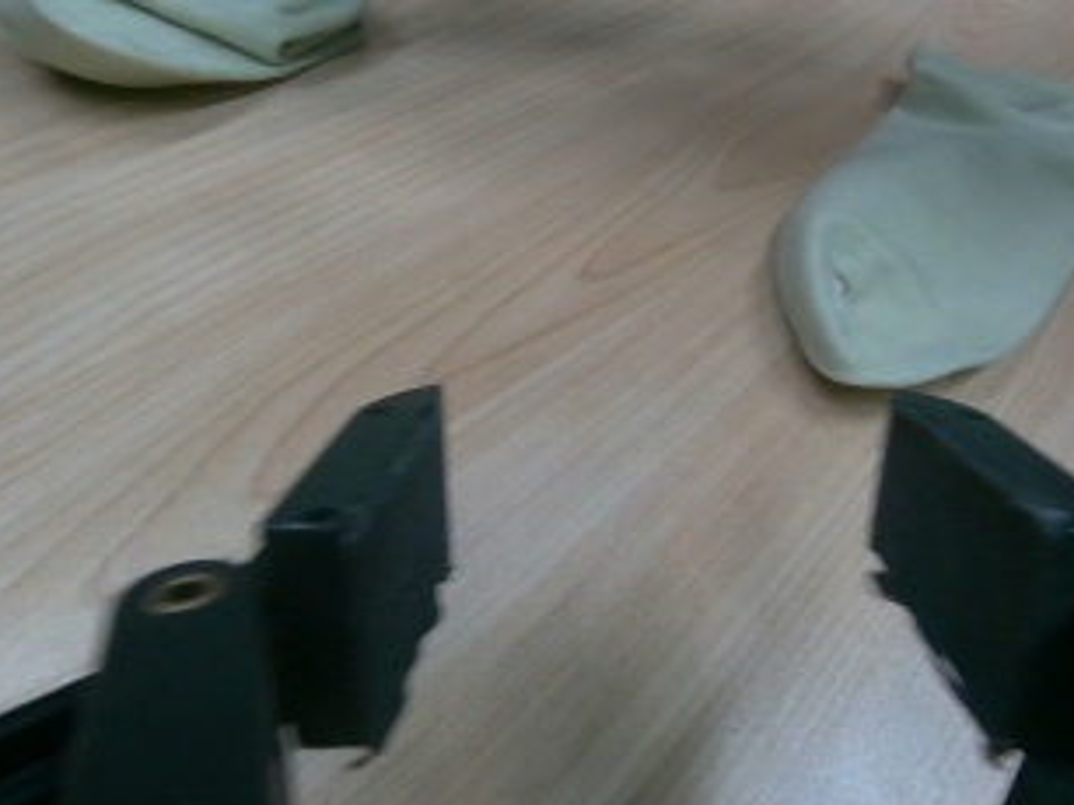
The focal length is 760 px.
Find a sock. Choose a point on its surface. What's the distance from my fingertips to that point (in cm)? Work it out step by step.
Where the fingertips would meet: at (659, 471), depth ≈ 11.4 cm
Sock: at (935, 236), depth ≈ 20.6 cm
Forward = object depth − fingertip depth = 20.6 − 11.4 = 9.2 cm
Right of the fingertips ≈ 8.3 cm
Down from the fingertips ≈ -5.8 cm
Straight-line distance = √(forward² + right² + down²) = √(9.2² + 8.3² + (-5.8)²) = 13.7 cm
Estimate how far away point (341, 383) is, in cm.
15.2
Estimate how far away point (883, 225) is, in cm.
19.7
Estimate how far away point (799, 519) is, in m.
0.148
